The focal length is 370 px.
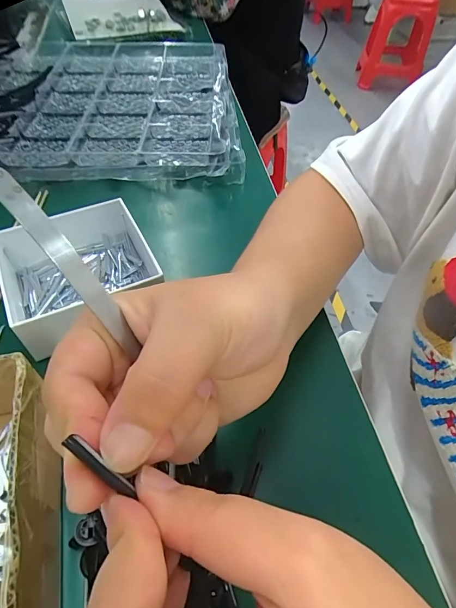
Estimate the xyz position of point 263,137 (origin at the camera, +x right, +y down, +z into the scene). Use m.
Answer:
(0.104, -0.481, 1.075)

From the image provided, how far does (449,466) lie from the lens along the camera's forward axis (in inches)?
9.18

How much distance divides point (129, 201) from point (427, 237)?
29.3cm

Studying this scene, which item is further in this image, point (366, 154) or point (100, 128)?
point (100, 128)

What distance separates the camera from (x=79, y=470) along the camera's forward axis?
0.100 metres

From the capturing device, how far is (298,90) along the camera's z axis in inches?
41.37

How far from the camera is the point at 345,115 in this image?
207.0 cm

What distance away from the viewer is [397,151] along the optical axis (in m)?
0.248

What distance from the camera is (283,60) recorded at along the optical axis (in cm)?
97.6

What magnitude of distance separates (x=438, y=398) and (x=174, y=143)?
342 mm

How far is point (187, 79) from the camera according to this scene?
0.509 metres

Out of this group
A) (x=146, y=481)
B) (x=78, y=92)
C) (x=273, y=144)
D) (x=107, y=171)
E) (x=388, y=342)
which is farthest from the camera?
(x=273, y=144)

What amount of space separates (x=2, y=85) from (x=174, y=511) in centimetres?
56.3

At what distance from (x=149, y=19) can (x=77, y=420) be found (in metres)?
0.782

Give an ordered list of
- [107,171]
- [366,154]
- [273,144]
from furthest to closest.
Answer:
[273,144], [107,171], [366,154]

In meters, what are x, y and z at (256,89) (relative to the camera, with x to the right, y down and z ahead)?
(0.072, -0.550, 0.954)

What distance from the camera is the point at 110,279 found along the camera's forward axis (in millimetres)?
306

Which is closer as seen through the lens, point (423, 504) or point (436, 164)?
point (436, 164)

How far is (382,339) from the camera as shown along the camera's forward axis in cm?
31.0

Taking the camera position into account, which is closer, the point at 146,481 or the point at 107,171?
the point at 146,481

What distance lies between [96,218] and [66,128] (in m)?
0.183

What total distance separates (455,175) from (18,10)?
2.931 ft

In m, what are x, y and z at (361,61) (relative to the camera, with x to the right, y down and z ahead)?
(0.812, -1.478, 2.261)
